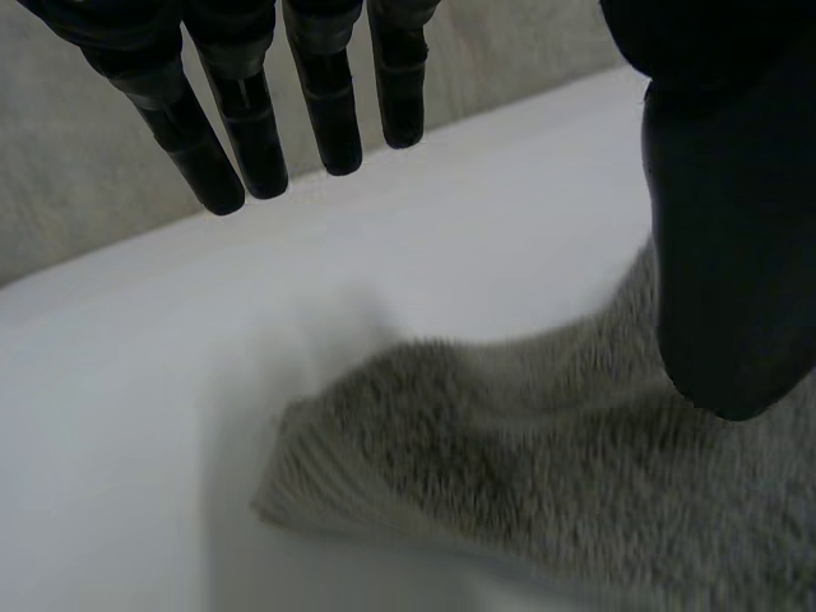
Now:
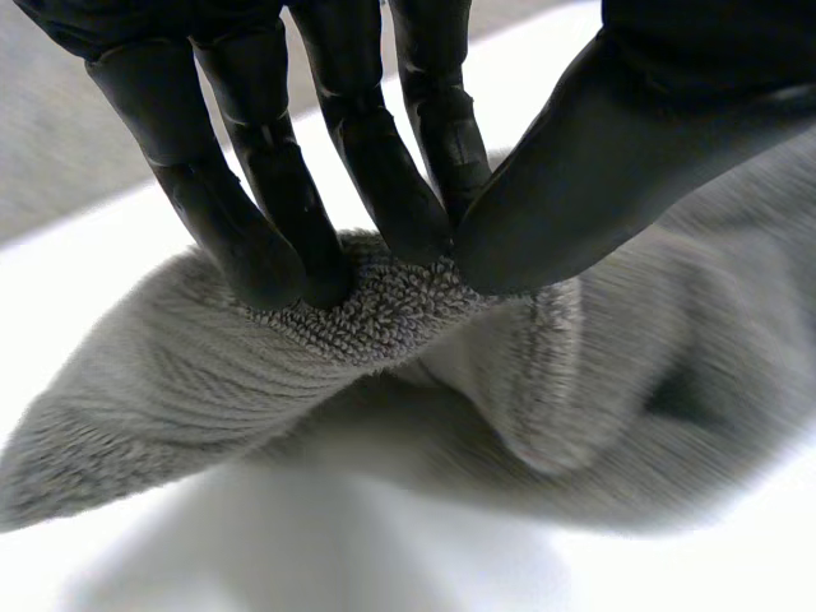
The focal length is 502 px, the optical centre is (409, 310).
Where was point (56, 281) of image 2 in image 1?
[277, 244]
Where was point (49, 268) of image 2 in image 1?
[265, 231]
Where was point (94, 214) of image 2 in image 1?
[303, 185]
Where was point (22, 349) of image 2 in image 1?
[252, 312]
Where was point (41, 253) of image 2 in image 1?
[253, 217]
